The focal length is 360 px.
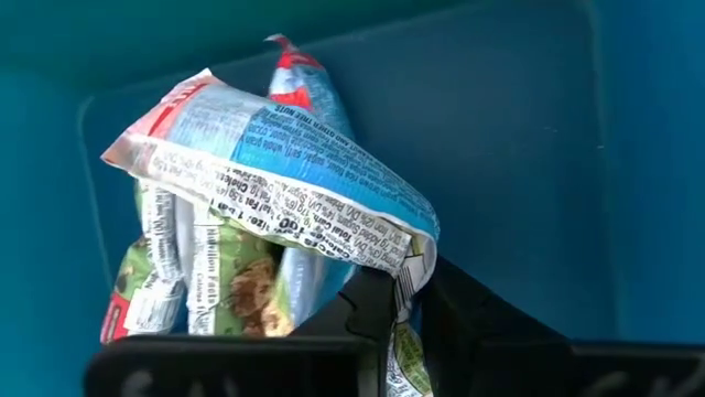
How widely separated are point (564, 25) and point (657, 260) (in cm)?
8.9

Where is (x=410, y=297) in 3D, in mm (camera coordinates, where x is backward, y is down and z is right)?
(-86, 23, 13)

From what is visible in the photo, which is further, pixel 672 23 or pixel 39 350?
pixel 39 350

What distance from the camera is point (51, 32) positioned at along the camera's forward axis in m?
0.125

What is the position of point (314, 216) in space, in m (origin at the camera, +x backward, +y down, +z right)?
(-0.083, 0.003, -0.010)

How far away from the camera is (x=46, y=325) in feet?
0.527

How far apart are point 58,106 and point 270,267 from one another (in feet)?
0.441

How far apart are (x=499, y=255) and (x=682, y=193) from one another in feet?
0.200

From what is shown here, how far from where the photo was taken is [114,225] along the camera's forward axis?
0.183 meters

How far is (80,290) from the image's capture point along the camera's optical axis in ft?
0.575

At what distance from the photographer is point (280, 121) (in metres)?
0.085

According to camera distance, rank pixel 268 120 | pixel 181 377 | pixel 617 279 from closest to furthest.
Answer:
1. pixel 181 377
2. pixel 268 120
3. pixel 617 279

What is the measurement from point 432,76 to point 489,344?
11.5 centimetres

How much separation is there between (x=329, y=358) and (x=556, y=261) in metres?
0.131

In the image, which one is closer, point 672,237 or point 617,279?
point 672,237

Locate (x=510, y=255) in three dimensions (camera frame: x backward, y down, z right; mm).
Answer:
(-142, 21, 62)

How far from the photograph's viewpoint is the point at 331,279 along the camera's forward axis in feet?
0.415

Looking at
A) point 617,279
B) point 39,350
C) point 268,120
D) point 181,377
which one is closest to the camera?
point 181,377

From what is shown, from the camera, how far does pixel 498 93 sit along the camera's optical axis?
5.43 inches

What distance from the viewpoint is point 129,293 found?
153 millimetres

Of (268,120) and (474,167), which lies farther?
(474,167)

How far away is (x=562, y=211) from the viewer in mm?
136

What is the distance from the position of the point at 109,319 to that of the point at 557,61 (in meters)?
0.215
